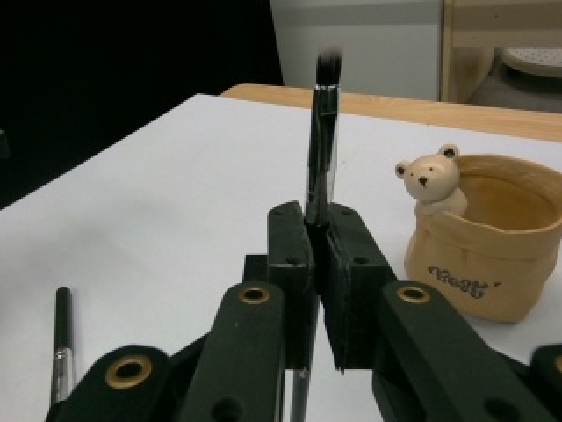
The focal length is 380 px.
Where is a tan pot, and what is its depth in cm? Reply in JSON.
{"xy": [483, 254], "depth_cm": 19.7}
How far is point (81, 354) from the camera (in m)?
0.279
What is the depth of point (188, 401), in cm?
4.8
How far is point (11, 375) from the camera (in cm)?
27.7
